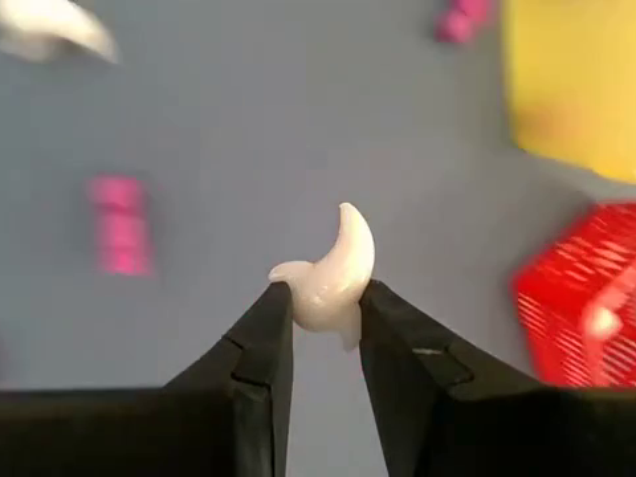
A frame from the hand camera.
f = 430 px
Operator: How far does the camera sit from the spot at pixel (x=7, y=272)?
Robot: The camera is 14.5 centimetres from the spot at pixel (x=7, y=272).
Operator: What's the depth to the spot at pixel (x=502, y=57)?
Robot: Estimated at 22.5 centimetres.
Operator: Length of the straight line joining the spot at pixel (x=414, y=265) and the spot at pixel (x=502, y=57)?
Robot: Approximately 11.4 centimetres.
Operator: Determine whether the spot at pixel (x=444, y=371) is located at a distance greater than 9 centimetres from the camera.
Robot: no
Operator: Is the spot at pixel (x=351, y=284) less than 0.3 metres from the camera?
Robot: yes
